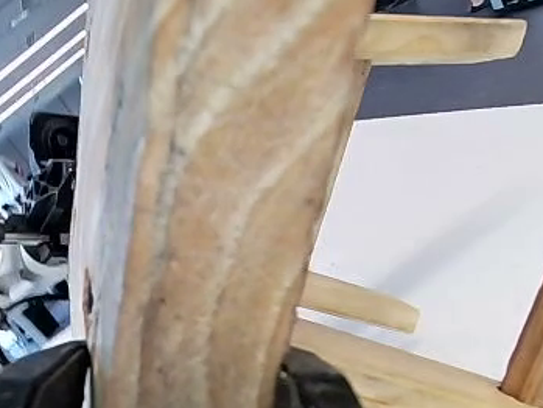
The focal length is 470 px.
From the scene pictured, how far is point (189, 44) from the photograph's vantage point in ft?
0.228

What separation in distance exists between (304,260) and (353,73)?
2.7 cm

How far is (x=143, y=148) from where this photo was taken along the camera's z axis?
6.8 cm

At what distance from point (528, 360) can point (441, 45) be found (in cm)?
15.6

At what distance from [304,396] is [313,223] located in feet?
0.086

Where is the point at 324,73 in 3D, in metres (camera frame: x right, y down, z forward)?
(0.007, -0.018, 0.074)

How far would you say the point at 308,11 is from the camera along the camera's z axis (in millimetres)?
73

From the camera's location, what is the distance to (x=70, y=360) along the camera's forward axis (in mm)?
76

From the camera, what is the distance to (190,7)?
0.069 metres

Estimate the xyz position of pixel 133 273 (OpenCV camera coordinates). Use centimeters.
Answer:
(-2.0, 1.0, 6.8)

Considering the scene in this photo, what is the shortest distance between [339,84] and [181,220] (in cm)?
2.9

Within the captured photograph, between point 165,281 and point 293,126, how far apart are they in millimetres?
29

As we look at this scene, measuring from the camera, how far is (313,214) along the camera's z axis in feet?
0.243

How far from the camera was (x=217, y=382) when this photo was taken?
0.073 metres

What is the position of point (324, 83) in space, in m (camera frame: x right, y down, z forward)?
(0.007, -0.016, 0.074)

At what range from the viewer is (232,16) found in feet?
0.232

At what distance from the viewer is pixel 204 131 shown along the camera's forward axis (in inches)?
2.75
